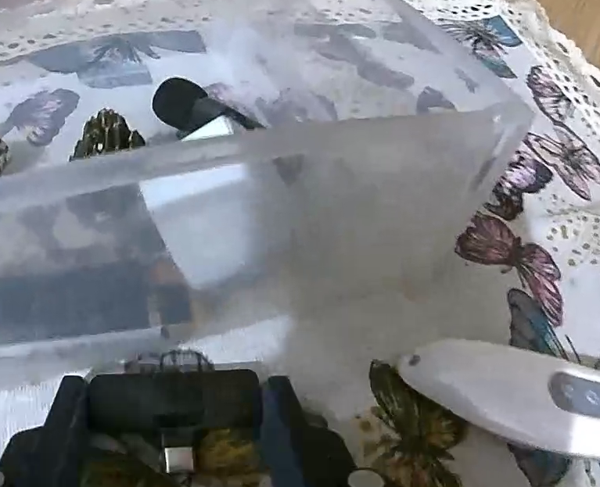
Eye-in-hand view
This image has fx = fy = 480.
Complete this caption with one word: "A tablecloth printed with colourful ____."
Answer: Butterflies
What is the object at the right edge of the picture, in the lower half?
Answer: It is a smooth, white, elongated device with a grey oval button panel.
Out of the point located at (x=176, y=400) and the surface at (x=349, y=392), which is closer in?
Answer: The point located at (x=176, y=400).
Please report the distance between the lens and the surface at (x=320, y=478). Roughly is fine.
Answer: 8 centimeters.
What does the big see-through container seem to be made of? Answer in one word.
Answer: Plastic
Depth estimate for the surface at (x=78, y=30), please. Roughly is fine.
Answer: 21 centimeters.
Depth to the surface at (x=384, y=378), please. Roughly is fine.
Answer: 14 centimeters.
